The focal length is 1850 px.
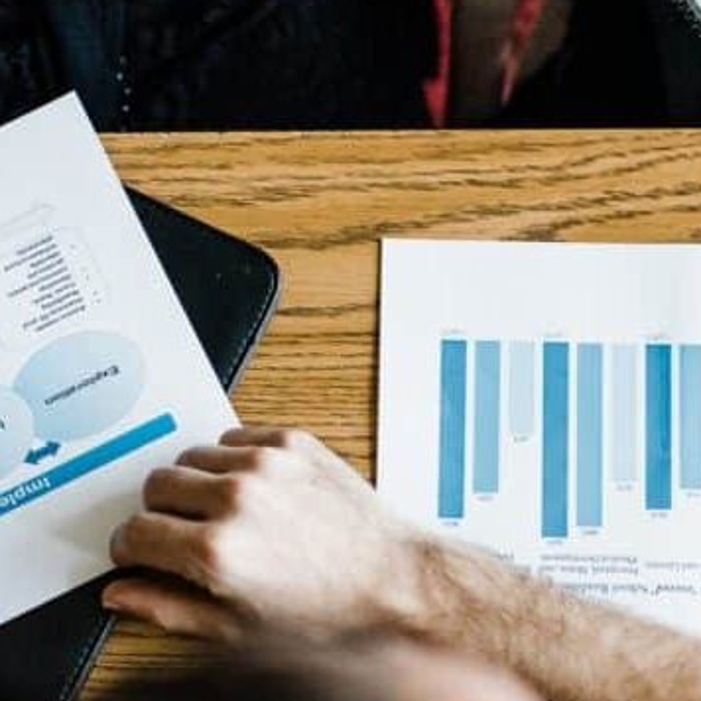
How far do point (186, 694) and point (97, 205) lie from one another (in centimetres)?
43

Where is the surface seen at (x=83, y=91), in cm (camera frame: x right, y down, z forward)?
(-18, -18, 127)

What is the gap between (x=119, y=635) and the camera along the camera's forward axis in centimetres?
100

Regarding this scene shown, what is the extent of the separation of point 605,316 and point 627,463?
0.09 m

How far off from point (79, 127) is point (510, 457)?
12.2 inches

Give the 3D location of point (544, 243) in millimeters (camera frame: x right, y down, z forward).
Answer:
(110, -61, 1047)

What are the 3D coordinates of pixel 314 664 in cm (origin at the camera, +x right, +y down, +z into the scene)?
(-1, 12, 69)

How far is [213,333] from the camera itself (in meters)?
1.03

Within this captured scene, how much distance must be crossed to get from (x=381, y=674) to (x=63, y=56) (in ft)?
2.25

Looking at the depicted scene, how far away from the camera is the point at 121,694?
28.1 inches

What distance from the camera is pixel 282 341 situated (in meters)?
1.04

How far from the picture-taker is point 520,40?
1495mm

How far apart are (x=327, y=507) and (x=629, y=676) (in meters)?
0.18

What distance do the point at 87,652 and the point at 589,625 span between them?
0.88 feet

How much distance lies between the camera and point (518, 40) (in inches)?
57.6

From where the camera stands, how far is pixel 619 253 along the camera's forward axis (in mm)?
1043

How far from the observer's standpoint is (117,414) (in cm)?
102

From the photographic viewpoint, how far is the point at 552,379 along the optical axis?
1033 millimetres
